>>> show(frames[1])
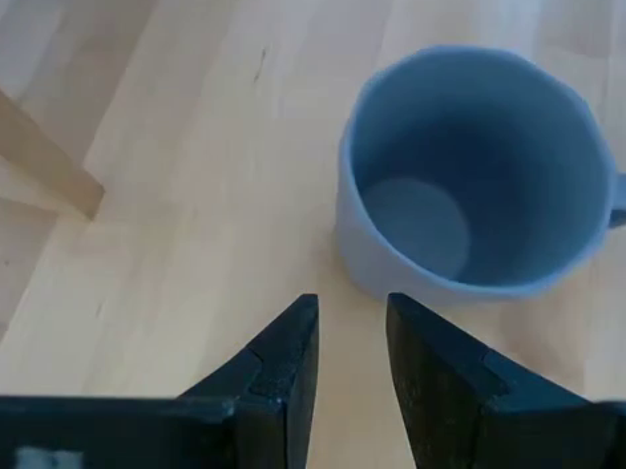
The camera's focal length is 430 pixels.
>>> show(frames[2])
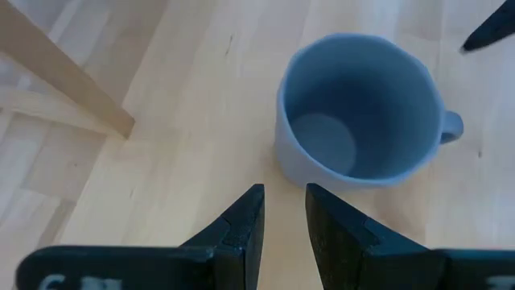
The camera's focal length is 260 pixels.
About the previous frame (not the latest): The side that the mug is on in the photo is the right.
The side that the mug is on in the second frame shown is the right.
